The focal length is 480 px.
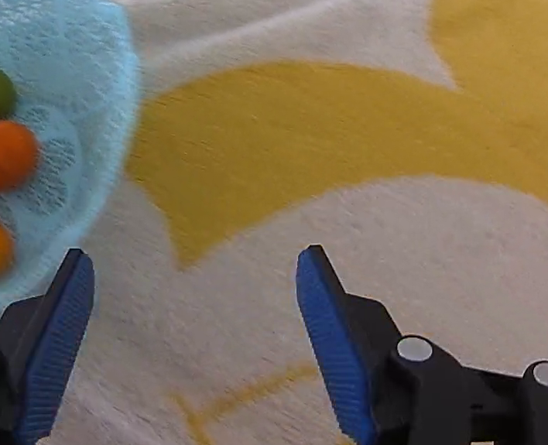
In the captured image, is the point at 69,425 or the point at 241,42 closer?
the point at 69,425

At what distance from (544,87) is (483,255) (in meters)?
0.102

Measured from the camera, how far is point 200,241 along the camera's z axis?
0.214 metres

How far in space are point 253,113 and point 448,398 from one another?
0.187 meters

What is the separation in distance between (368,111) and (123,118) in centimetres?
11.8

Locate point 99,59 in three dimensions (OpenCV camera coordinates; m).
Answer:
(-0.091, -0.085, 0.228)

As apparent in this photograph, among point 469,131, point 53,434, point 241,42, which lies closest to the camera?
point 53,434

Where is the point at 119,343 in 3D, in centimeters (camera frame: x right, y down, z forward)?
(-6.6, 5.5, 19.8)

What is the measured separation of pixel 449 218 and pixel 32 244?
0.200 metres

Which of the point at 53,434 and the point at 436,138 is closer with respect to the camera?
the point at 53,434

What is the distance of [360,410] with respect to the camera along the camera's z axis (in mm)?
79

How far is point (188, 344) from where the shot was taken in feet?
0.644

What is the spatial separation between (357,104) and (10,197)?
0.622 feet

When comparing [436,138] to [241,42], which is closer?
[436,138]

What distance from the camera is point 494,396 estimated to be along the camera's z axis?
0.080m

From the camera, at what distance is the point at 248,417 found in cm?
18.2

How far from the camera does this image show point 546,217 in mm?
198

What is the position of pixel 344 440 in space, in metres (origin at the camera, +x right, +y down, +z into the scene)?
(0.031, 0.088, 0.175)

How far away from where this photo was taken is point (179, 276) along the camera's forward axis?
208mm

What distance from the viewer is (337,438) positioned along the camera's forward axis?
17.6cm

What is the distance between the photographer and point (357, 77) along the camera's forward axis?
236 mm

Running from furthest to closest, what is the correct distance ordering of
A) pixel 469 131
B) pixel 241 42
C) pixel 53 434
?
pixel 241 42 > pixel 469 131 > pixel 53 434

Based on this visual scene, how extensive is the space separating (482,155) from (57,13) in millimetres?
242
